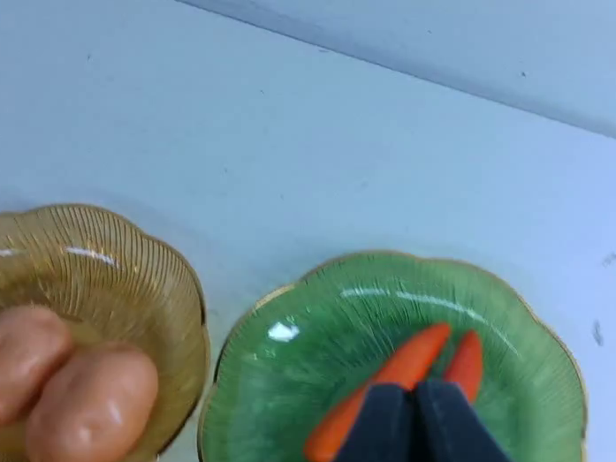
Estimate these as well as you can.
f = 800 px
Which lies at a shorter distance from the camera: the surface at (565, 90) or the carrots at (405, 367)? The carrots at (405, 367) are nearer the lens.
Quick one: the surface at (146, 260) nearer the lens than the surface at (135, 56)? yes
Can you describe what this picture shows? A dark gripper is over a green scalloped dish holding two orange-red, carrot-like objects, next to an amber dish with rounded brownish objects, all on a pale surface.
the depth at the surface at (225, 3)? Roughly is fine. That's 0.78 metres.
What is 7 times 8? 7 times 8 is 56.
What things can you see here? A green dish, an amber dish, two orange-red carrot-like objects, two rounded brownish objects and a dark gripper.
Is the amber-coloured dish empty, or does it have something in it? It has something in it.
the depth at the green plate at (279, 395)? Roughly is fine. That's 0.56 metres.
